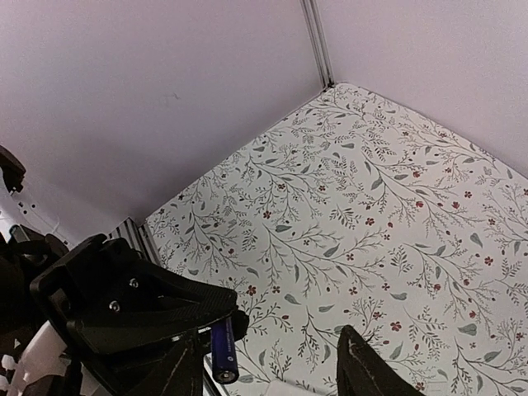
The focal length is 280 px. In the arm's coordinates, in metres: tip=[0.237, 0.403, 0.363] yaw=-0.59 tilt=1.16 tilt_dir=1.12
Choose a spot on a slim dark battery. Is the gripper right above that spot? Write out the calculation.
Slim dark battery: at (223, 340)
Spot straight below the gripper: (341, 376)
Error right in the image ~ -0.022 m
Error up in the image ~ 0.002 m
Image right, in the arm's axes = (cos(yaw), sin(yaw)) = (cos(-0.59), sin(-0.59)) = (0.831, -0.556)
Image up, in the arm's axes = (-sin(yaw), cos(yaw)) = (0.556, 0.831)
Move = error right * image right + error up * image up = -0.022 * (0.831, -0.556) + 0.002 * (0.556, 0.831) = (-0.017, 0.014) m
Target = tip + move = (0.237, 0.403) + (-0.017, 0.014) = (0.220, 0.417) m
Length of the move = sqrt((-0.017)**2 + 0.014**2) = 0.022 m
Lined up (within 0.02 m)? 0.022 >= 0.02, so no
